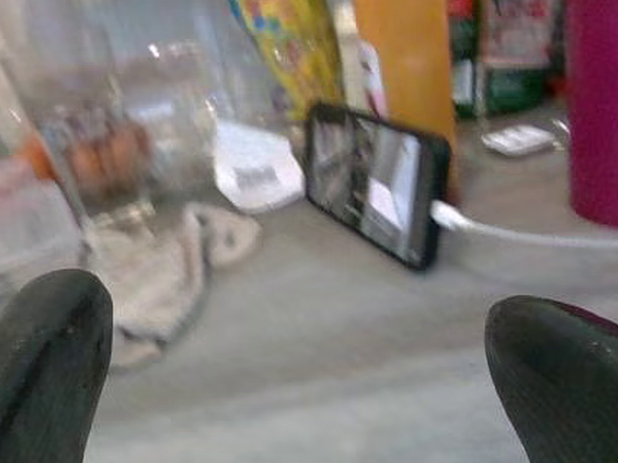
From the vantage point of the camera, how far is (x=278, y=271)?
1.195ft

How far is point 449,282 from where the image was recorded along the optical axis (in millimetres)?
319

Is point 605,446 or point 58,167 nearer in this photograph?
point 605,446

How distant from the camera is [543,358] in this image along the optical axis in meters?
0.09

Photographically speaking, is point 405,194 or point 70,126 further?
point 70,126

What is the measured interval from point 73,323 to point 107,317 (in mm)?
18

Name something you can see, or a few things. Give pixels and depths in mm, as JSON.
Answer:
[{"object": "black phone", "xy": [375, 183], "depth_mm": 369}]

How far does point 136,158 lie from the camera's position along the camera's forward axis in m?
0.49

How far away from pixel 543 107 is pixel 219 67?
0.967ft

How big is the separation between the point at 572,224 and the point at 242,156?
0.866 feet

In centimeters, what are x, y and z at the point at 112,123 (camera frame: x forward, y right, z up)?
(46.9, -15.6, 8.5)

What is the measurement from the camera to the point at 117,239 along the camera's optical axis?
387 millimetres

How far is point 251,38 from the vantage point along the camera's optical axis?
0.59 metres

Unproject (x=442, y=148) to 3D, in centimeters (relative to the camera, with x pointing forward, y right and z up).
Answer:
(32.2, 7.0, 4.3)

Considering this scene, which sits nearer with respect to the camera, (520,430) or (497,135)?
(520,430)

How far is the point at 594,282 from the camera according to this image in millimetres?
295

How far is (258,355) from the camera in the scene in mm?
293

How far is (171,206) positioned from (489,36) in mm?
295
